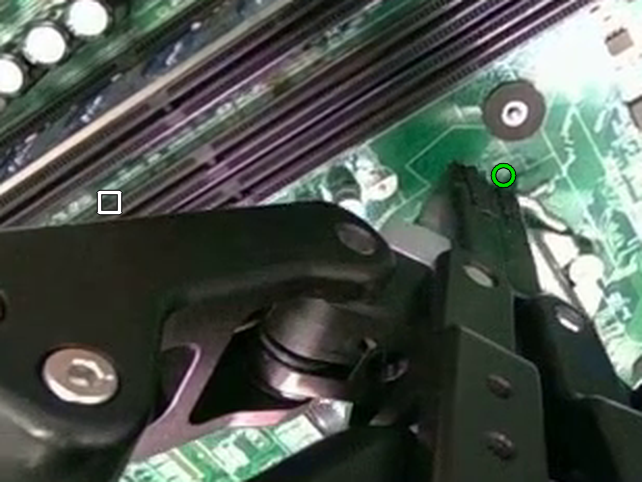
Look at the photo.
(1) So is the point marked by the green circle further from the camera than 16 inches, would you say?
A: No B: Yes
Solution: A
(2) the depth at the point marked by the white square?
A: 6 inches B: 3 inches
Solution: A
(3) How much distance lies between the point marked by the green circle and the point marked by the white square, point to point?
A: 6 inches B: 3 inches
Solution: B
